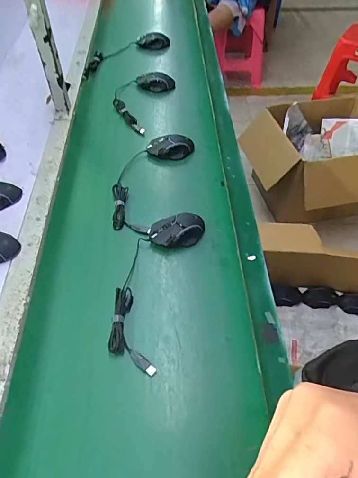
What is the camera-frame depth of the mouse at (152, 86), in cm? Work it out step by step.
Edge pixels: (168, 75), (132, 130)
Actual size parallel to the image plane ≈ 19.6 cm
Size in the image = √((168 - 132)² + (130 - 75)²) = 66 px
Focal length ≈ 370 px
Distance = focal length · actual size / size in the image = 370 · 19.6 / 66 = 109.9 cm
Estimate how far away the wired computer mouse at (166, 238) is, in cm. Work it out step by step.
Edge pixels: (192, 213), (138, 369)
Actual size parallel to the image plane ≈ 30.6 cm
Size in the image = √((192 - 138)² + (369 - 213)²) = 165 px
Distance = focal length · actual size / size in the image = 370 · 30.6 / 165 = 68.6 cm
